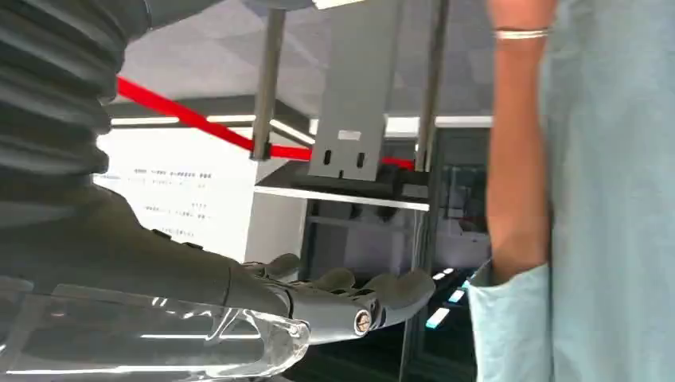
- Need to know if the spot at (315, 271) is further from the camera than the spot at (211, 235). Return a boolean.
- true
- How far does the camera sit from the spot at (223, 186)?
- 3.25 m
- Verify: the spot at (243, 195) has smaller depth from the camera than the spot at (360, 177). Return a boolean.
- false
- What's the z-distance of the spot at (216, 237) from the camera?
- 3.14 m
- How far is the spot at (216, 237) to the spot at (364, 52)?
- 2.51 m
